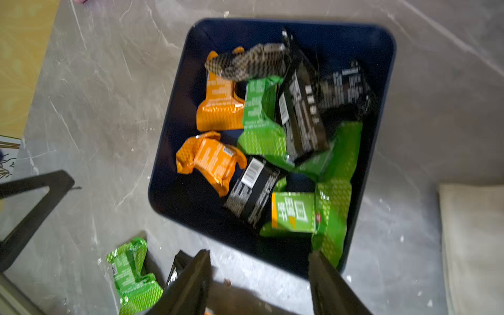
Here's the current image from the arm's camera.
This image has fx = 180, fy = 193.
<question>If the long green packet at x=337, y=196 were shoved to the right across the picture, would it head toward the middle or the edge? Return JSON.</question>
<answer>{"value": "the edge"}</answer>
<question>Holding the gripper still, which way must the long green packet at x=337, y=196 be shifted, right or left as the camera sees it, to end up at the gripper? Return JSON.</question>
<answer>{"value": "left"}</answer>
